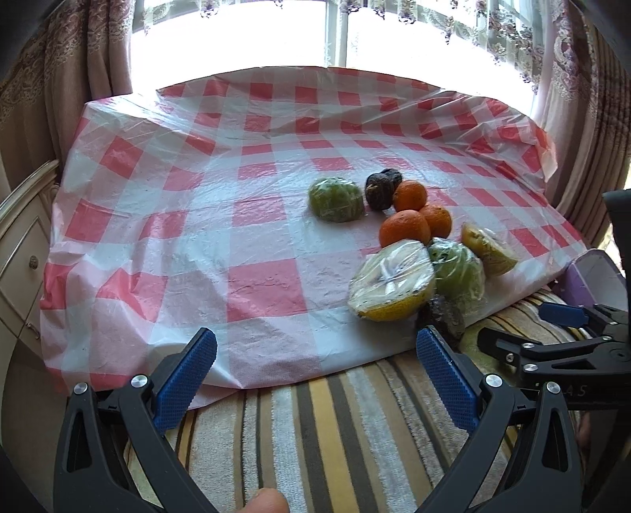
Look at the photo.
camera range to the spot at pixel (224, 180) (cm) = 31.3
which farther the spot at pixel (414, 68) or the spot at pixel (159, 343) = spot at pixel (414, 68)
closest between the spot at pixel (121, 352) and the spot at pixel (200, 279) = spot at pixel (121, 352)
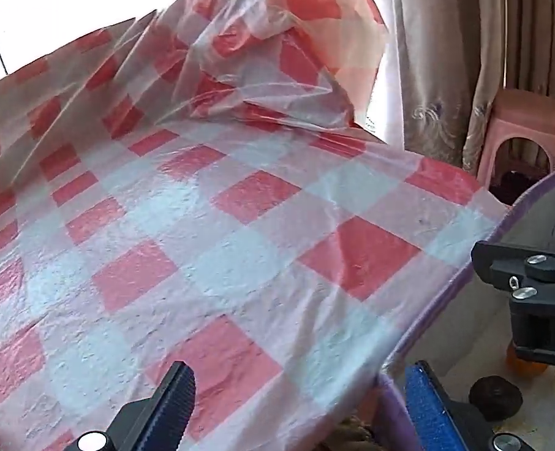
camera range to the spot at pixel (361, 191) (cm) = 28.0
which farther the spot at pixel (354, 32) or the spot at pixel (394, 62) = spot at pixel (394, 62)
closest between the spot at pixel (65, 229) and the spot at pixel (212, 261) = spot at pixel (212, 261)
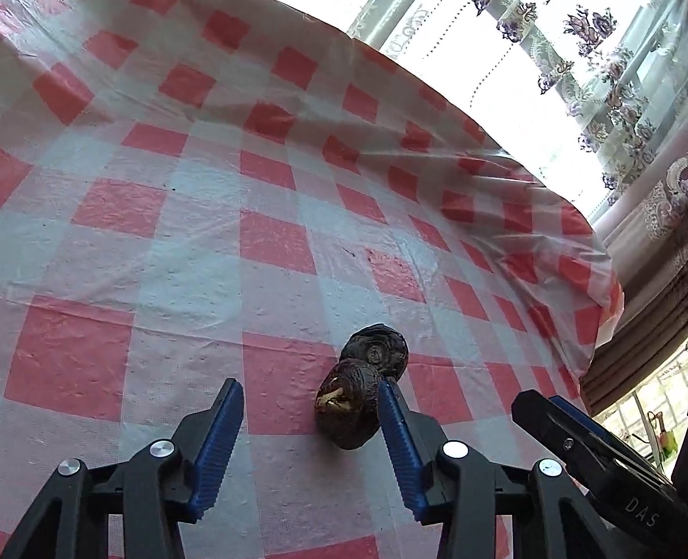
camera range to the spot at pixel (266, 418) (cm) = 14.0
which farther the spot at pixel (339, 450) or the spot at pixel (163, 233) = spot at pixel (163, 233)
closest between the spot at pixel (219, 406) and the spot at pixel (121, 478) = spot at pixel (121, 478)
